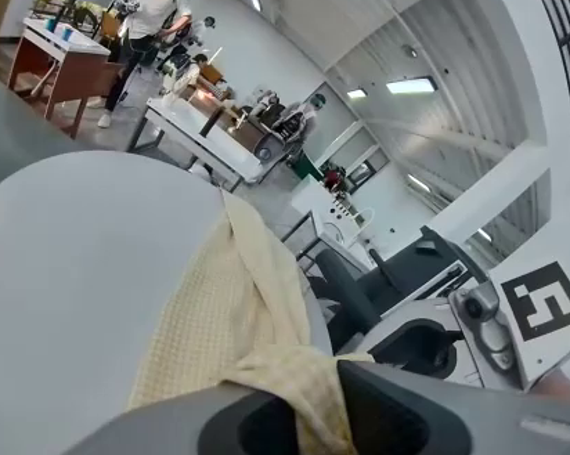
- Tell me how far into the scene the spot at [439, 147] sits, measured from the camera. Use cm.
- The z-distance from the camera to the spot at [439, 147] is 327.6 cm.
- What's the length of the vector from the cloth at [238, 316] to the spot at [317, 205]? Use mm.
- Going straight from the cloth at [238, 316] to the spot at [317, 205] covers 3878 mm.
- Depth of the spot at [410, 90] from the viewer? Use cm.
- The distance between the lens and the spot at [410, 90] is 231.6 cm.
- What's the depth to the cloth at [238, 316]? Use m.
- The distance between the lens and the cloth at [238, 316] is 0.230 m.
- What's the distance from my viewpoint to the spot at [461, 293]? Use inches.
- The spot at [461, 293] appears at a camera distance of 5.3 in.
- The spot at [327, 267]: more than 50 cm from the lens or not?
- no
